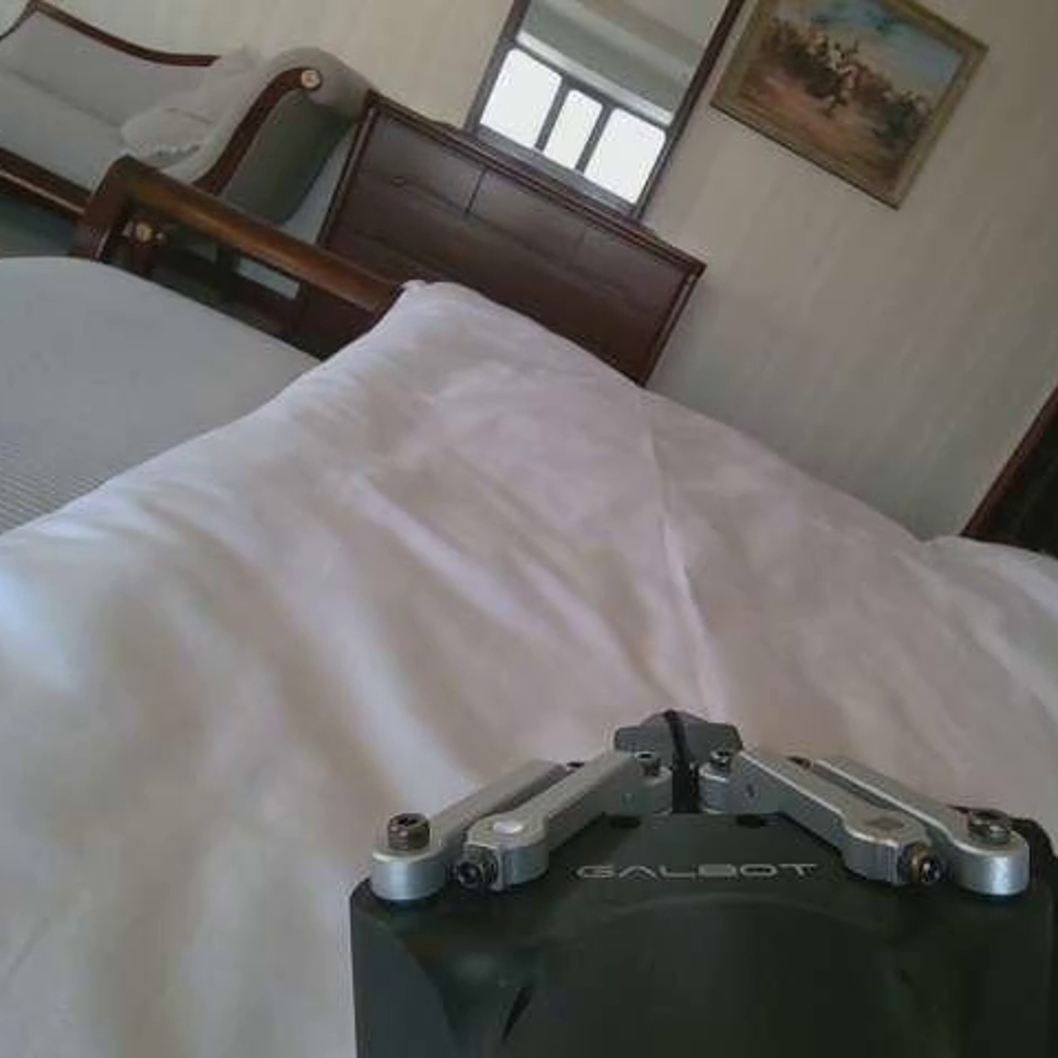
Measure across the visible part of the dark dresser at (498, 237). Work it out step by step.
True size ≈ 109.9 cm
Edge pixels: (349, 174), (677, 314)
Apparent size = √((677 − 349)² + (314 − 174)²) = 357 px
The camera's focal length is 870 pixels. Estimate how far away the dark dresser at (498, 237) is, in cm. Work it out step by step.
Depth = focal length × true size ÷ apparent size = 870 × 109.9 ÷ 357 = 267.8 cm
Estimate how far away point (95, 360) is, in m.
0.918
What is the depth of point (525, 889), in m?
0.124
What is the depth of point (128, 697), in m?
0.251
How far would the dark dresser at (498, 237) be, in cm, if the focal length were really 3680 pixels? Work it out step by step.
Depth = focal length × true size ÷ apparent size = 3680 × 109.9 ÷ 357 = 1132.9 cm
